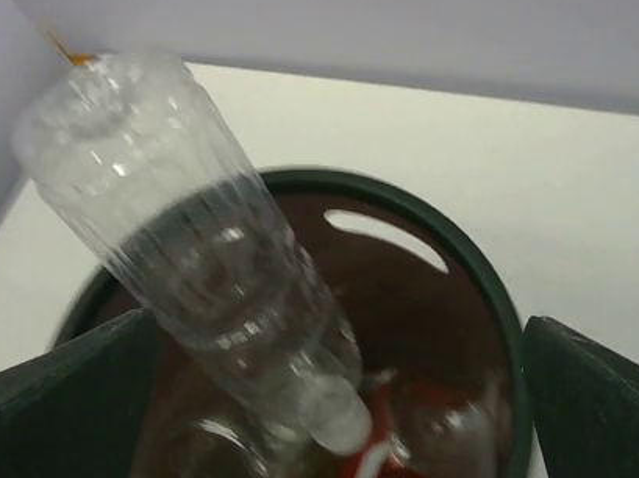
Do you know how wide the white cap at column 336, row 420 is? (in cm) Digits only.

2.9

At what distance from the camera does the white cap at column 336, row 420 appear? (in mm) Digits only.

287

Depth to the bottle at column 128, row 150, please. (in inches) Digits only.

7.9

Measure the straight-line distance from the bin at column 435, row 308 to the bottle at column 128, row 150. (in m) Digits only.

0.148

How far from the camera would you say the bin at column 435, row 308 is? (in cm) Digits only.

28.0

